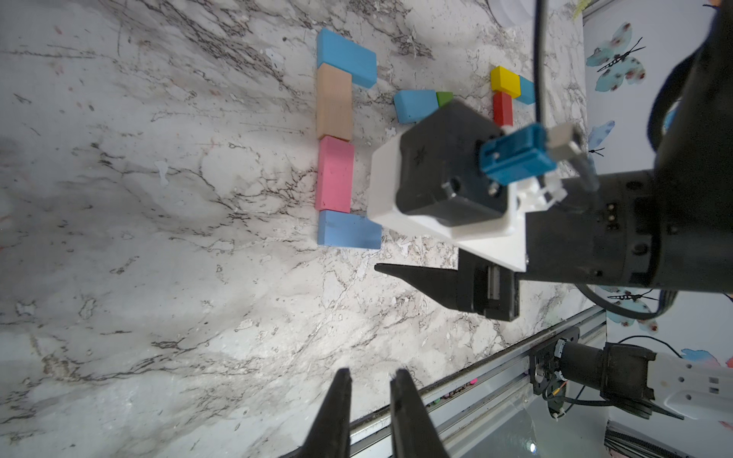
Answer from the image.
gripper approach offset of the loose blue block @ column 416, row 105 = 25 cm.
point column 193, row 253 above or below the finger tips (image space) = Above.
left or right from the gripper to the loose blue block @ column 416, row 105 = Right.
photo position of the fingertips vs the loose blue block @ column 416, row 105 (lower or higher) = Lower.
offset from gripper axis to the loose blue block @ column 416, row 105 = Right 5 cm / up 8 cm.
